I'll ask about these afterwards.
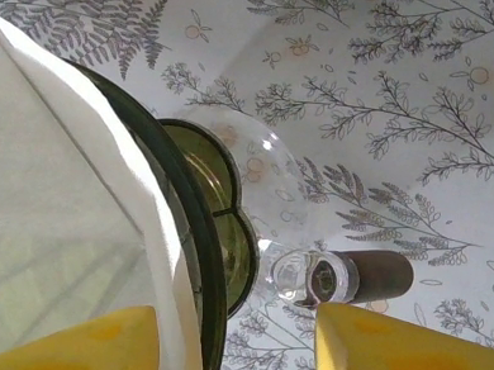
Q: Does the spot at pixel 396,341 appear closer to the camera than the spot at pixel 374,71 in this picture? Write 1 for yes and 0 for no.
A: 1
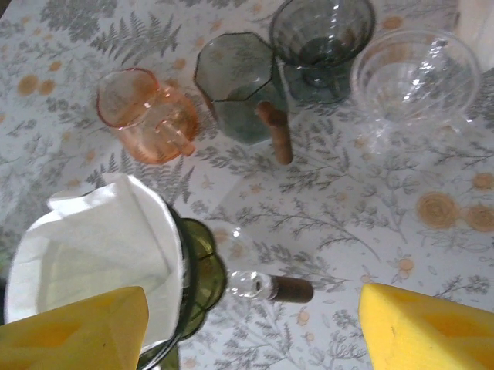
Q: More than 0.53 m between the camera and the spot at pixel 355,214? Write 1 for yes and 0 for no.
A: 0
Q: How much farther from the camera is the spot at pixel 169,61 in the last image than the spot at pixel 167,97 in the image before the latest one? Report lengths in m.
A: 0.146 m.
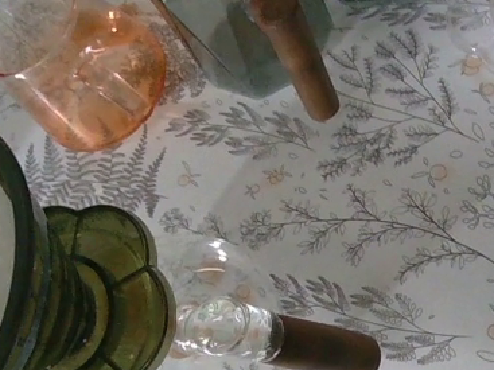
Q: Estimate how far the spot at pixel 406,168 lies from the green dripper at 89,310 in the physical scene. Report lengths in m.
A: 0.185 m.
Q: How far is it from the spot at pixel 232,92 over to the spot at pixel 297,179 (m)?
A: 0.082 m.
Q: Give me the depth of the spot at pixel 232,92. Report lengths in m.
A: 0.358 m.
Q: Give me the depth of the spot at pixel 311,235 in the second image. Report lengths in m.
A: 0.329 m.
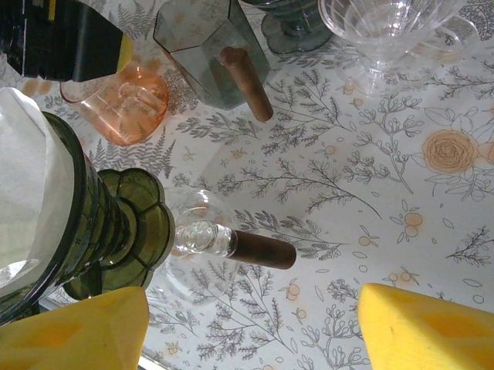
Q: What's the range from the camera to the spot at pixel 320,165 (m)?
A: 0.286 m.
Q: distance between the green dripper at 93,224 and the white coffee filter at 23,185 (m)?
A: 0.067 m.
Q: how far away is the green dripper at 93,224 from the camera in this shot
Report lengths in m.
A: 0.137 m.
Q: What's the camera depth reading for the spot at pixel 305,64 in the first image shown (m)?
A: 0.275 m.
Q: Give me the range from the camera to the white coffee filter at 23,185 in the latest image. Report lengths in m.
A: 0.169 m.
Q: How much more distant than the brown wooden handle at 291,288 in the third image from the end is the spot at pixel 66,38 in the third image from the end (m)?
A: 0.243 m.
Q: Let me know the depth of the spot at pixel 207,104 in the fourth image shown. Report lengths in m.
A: 0.348 m.
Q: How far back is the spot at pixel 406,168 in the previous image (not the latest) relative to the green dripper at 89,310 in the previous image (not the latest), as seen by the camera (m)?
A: 0.097 m.
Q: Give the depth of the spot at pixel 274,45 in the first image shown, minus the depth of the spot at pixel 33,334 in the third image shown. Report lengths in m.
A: 0.142 m.
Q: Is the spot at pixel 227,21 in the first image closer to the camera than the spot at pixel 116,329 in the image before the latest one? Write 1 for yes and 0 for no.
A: 0
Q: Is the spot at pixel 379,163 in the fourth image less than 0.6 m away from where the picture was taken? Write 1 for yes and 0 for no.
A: 1
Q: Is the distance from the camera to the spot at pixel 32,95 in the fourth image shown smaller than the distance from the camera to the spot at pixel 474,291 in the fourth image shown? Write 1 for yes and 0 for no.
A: 0
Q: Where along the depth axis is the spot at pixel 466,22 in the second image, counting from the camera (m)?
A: 0.315 m.
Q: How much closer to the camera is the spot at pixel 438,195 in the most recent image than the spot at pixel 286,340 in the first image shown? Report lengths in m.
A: 0.042 m.
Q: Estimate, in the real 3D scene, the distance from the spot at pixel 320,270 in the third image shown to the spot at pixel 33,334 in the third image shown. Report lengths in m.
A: 0.183 m.
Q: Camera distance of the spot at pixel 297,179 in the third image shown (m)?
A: 0.317 m.
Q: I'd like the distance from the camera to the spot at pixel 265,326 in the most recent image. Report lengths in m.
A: 0.262 m.
